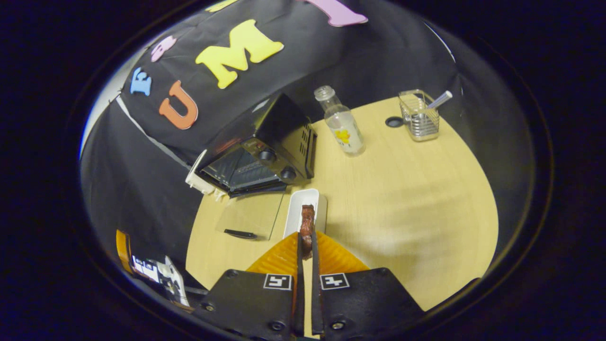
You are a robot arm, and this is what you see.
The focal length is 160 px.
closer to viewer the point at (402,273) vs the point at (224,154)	point at (402,273)
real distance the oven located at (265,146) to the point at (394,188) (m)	0.27
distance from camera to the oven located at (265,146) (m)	0.29
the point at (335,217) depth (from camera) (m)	0.29
